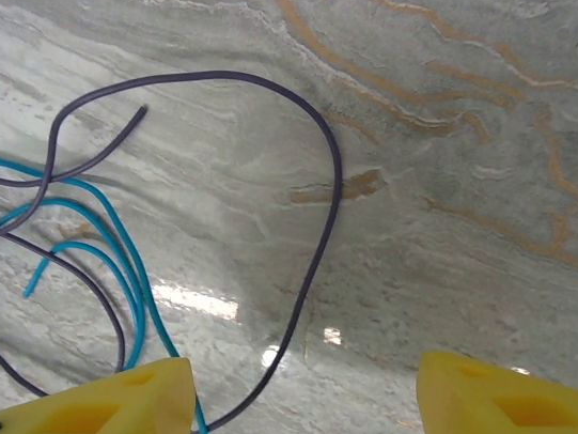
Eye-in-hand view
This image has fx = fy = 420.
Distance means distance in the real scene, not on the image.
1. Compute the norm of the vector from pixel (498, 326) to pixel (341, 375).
Looks like 4.3 centimetres.
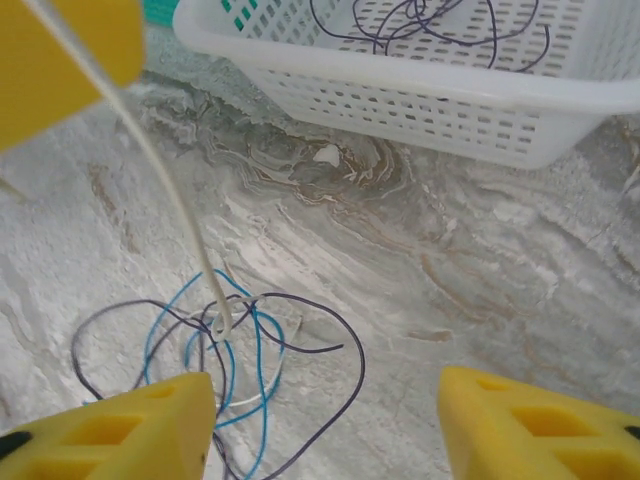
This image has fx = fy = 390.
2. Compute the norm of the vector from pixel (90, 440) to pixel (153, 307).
Looks like 21.8 centimetres.
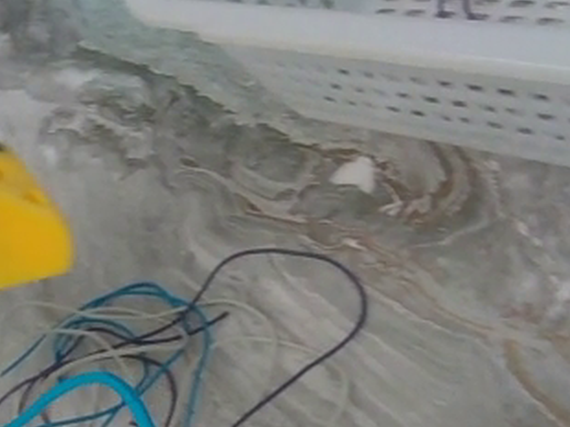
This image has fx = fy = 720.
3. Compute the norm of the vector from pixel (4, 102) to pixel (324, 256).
Looks like 29.2 centimetres.
